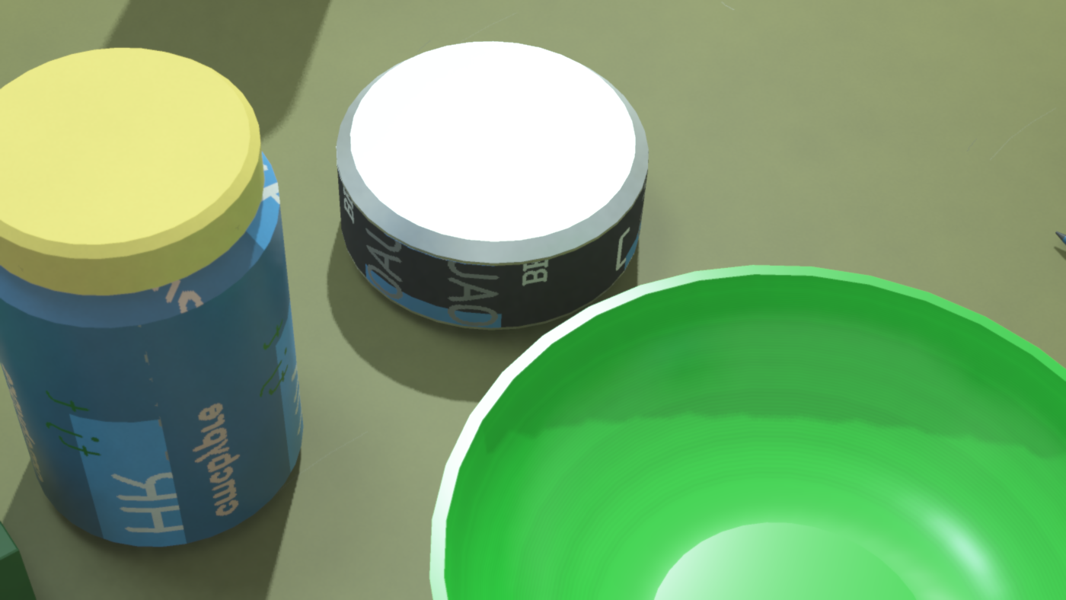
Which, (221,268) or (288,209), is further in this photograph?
(288,209)

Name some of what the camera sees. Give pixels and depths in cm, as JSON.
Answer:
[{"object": "can", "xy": [491, 185], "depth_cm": 45.3}]

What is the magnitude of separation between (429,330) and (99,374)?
123mm

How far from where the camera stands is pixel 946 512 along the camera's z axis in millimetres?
423

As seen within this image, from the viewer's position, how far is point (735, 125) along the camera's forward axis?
20.58 inches

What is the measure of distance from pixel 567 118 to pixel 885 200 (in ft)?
0.333

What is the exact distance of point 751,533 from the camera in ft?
1.387

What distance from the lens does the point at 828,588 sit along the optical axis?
0.413 meters

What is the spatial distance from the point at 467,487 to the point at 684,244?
0.129m

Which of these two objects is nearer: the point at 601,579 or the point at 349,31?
the point at 601,579

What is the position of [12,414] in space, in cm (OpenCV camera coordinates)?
(-13.4, 2.9, 44.2)

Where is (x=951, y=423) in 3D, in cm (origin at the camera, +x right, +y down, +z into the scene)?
(10.4, 3.1, 42.7)

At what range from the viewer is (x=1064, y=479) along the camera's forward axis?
16.18 inches

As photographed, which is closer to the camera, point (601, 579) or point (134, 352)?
point (134, 352)

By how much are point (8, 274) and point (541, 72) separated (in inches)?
7.10

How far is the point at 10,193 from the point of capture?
0.345 meters

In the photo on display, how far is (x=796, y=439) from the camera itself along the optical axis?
435 millimetres

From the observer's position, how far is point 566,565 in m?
0.408
